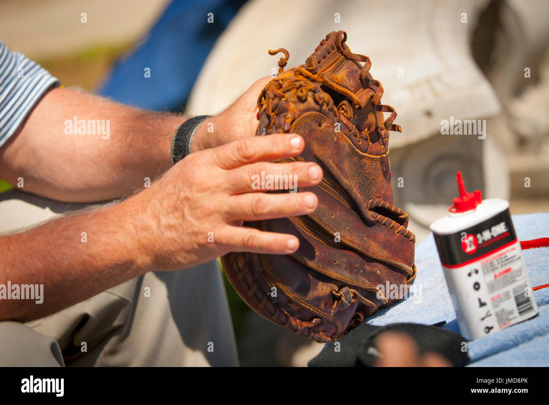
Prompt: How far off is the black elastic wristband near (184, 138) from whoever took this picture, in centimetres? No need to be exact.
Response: 93 centimetres

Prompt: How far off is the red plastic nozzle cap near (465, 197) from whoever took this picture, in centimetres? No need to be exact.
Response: 65 centimetres

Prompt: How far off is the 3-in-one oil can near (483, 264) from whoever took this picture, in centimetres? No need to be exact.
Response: 64 centimetres

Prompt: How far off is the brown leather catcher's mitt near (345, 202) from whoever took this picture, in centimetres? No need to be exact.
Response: 75 centimetres

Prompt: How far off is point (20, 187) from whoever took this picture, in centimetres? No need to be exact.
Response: 96 centimetres

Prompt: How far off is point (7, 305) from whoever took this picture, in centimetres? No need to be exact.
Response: 77 centimetres

